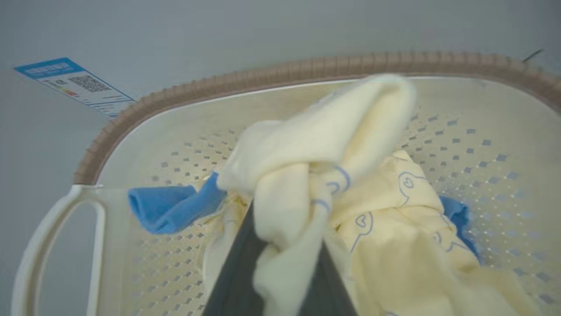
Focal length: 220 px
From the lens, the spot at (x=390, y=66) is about 0.103 m away.
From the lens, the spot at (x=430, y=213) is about 0.144 m away.
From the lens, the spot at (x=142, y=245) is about 0.160 m away.
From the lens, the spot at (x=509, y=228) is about 0.119 m away.
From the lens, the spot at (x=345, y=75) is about 0.114 m away.
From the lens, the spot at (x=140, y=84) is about 0.216 m away.
